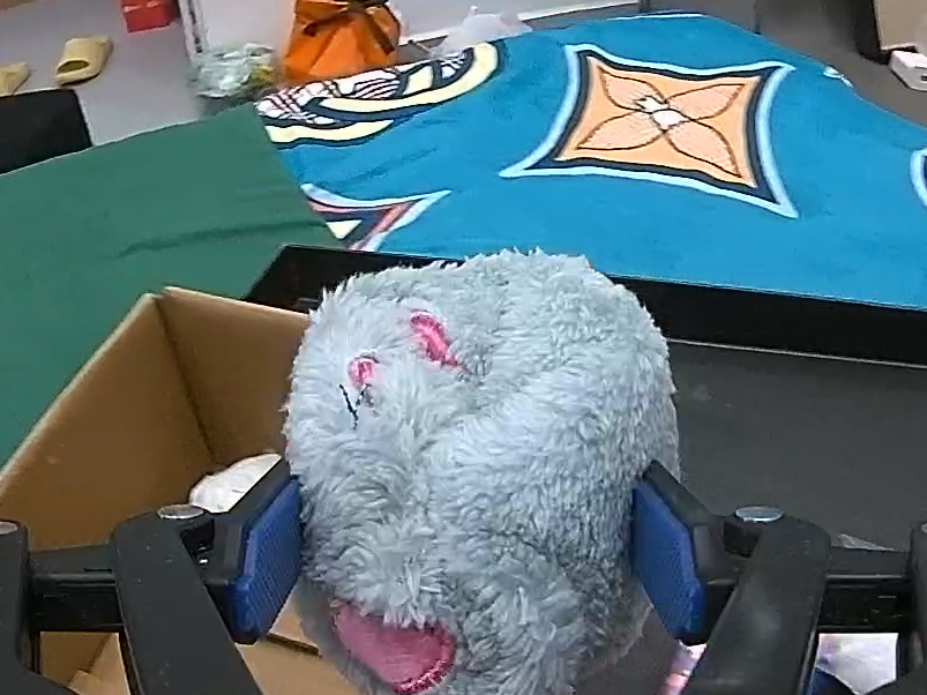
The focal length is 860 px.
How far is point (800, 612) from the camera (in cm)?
7.1
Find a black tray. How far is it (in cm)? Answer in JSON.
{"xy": [861, 419], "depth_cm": 35.5}
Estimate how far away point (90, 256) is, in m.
0.516
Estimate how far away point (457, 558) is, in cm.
11.0
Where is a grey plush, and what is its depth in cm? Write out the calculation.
Location: (477, 419)
Endpoints: (302, 494), (638, 476)
Size in pixels = √((638 − 302)² + (494 − 476)²) = 336 px
Actual size ≈ 4.8 cm
Depth = focal length × actual size / size in pixels = 860 × 4.8 / 336 = 12.3 cm
